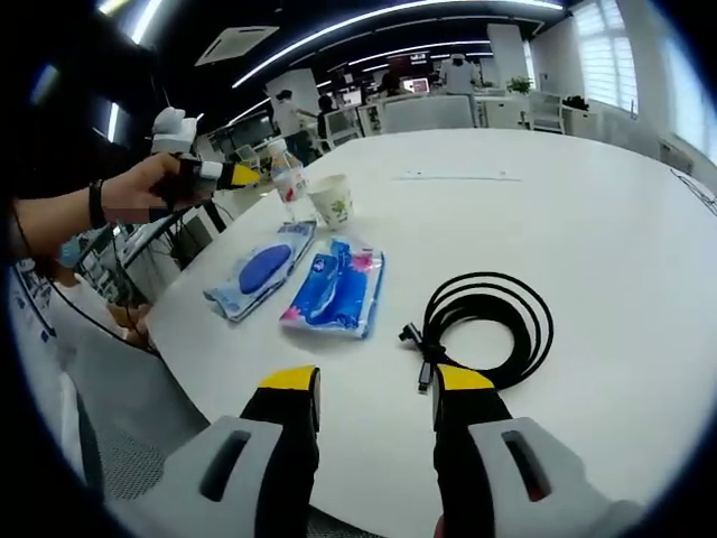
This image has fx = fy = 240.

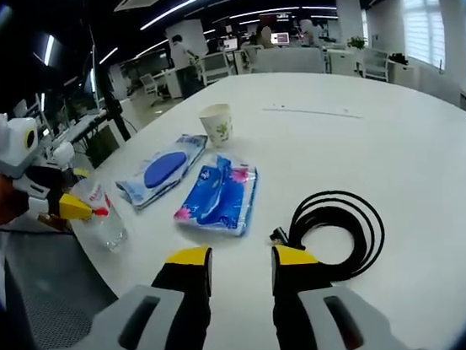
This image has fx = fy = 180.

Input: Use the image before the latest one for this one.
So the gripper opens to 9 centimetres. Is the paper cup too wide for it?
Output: No
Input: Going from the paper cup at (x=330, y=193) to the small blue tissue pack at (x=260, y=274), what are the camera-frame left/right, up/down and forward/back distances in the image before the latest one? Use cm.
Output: Left: 11.0 centimetres, then down: 12.7 centimetres, then back: 1.2 centimetres
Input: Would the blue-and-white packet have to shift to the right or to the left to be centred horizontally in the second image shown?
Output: Right
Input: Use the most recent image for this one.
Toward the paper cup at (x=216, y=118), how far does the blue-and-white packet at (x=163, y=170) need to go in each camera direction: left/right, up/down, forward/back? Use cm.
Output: Right: 11.1 centimetres, then up: 10.5 centimetres, then back: 0.4 centimetres
